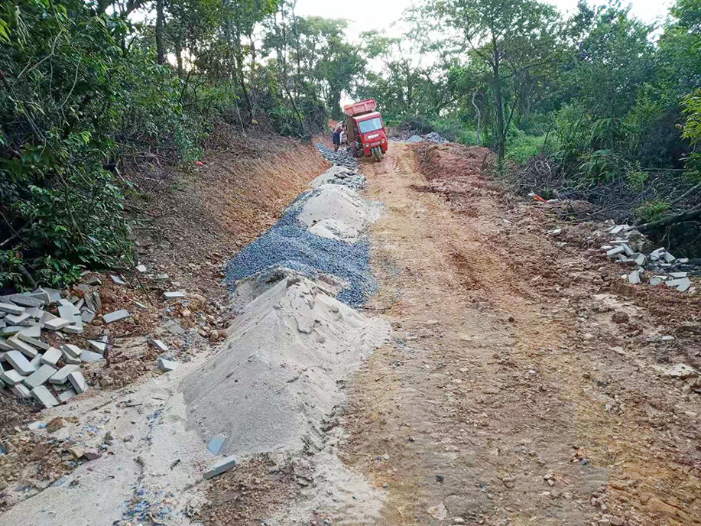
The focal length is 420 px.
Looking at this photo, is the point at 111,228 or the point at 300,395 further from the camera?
the point at 111,228

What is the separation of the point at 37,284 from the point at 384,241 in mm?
6105

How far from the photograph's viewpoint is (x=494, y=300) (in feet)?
20.9

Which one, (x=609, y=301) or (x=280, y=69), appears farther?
(x=280, y=69)

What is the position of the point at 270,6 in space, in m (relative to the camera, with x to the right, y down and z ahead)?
(-2.36, -7.54, 12.34)

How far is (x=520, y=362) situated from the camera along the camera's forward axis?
4797 mm

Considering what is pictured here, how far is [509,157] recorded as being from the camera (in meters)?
15.7

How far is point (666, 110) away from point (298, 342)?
11528mm

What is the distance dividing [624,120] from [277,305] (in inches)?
463

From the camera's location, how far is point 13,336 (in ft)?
14.6

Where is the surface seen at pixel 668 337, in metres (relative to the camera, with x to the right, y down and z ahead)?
(3.73, 0.87, 4.93)

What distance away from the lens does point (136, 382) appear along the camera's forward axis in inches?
182

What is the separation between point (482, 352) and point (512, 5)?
13.2 m

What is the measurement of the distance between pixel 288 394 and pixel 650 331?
4.45m

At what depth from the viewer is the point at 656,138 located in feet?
35.1

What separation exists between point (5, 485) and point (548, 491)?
427 centimetres

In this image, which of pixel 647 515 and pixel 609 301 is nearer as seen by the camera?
pixel 647 515

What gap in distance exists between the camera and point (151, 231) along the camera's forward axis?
773 cm

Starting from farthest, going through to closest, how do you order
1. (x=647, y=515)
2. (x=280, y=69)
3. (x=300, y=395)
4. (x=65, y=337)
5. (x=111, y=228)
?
(x=280, y=69), (x=111, y=228), (x=65, y=337), (x=300, y=395), (x=647, y=515)

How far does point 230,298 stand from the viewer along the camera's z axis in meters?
6.72

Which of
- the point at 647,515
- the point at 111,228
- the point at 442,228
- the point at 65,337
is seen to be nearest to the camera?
the point at 647,515

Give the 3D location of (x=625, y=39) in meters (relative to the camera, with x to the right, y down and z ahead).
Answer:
(8.29, -6.74, 12.65)

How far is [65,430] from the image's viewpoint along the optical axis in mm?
3885
